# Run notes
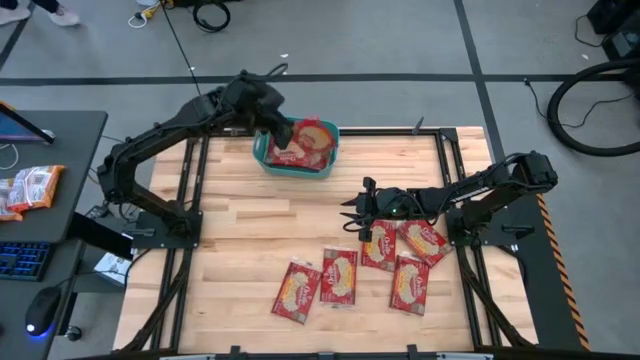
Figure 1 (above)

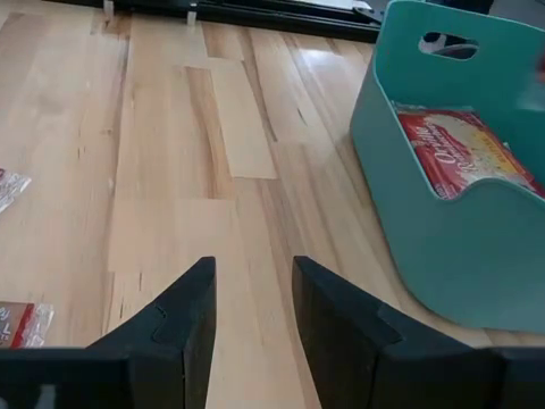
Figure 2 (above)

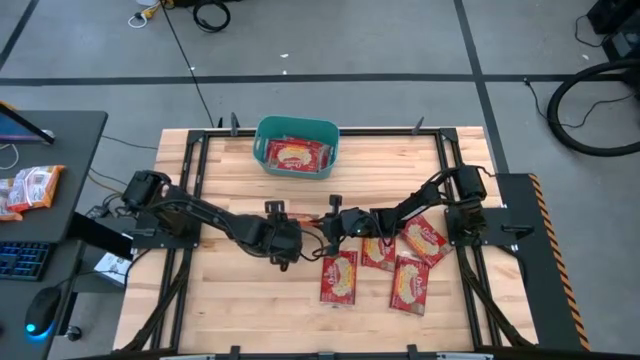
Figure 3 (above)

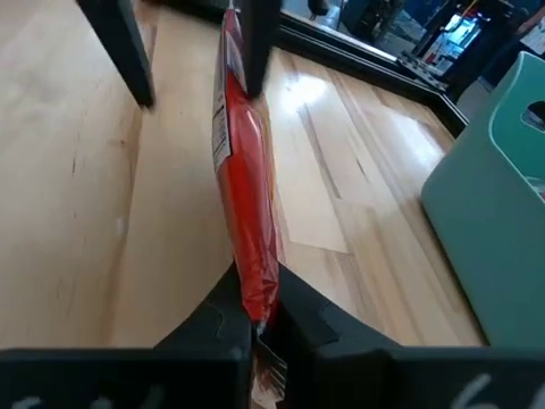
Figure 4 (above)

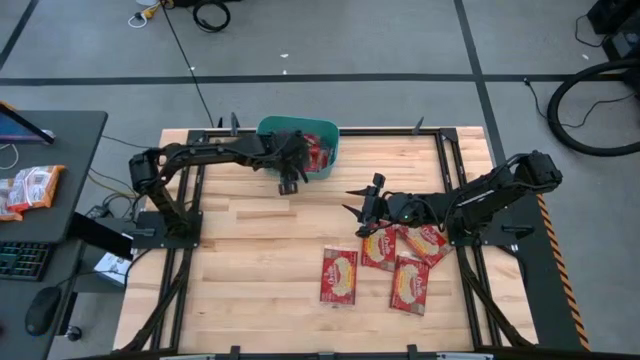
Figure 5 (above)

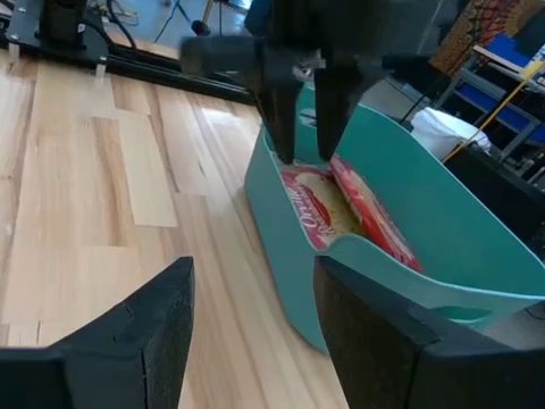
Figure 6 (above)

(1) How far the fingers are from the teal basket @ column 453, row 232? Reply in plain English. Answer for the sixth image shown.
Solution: The fingertips are 12.7 in from the teal basket @ column 453, row 232.
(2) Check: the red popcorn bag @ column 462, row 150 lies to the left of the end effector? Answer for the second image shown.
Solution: Nope.
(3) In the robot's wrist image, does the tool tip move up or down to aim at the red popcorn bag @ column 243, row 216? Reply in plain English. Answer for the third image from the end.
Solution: Up, in the camera frame.
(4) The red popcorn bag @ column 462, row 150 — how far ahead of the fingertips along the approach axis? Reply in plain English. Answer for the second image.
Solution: Something like 8.3 in.
